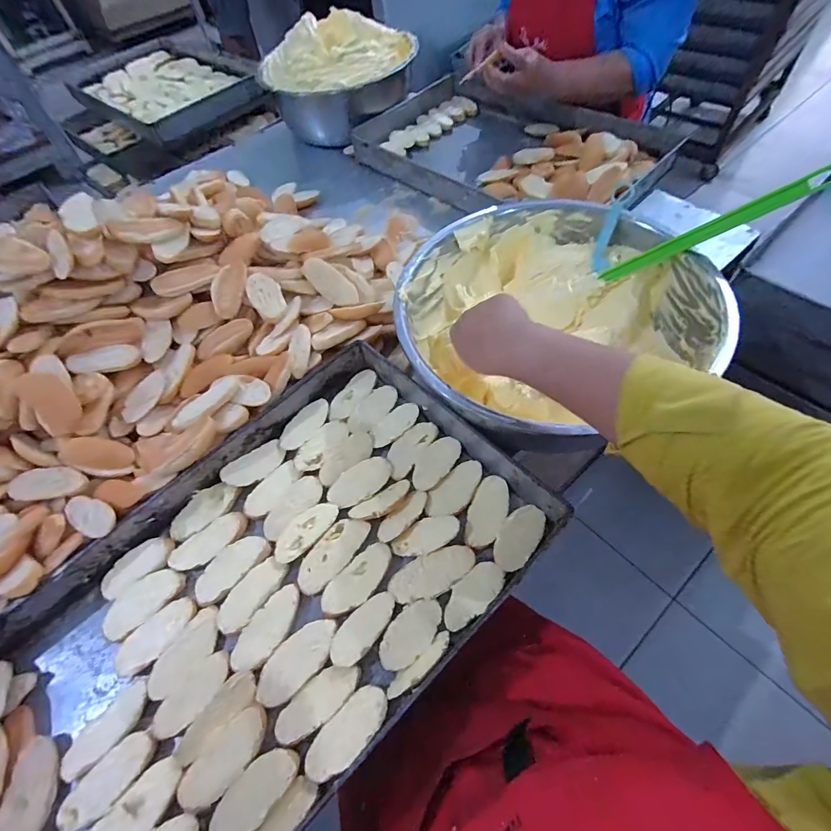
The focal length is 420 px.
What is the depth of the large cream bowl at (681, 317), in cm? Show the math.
Endpoints: (394, 326), (740, 326)
True span ≈ 46.5 cm
Span in pixels = 740 - 394 = 346 px
Depth = focal length × true span / span in pixels = 420 × 46.5 / 346 = 56.4 cm
